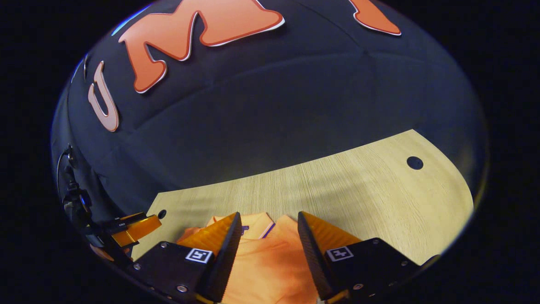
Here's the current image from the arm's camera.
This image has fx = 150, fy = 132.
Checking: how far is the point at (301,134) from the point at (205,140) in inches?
9.0
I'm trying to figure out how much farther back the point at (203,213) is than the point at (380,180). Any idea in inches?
3.7
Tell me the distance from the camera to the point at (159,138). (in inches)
12.8
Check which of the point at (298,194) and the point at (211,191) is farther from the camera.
point at (211,191)
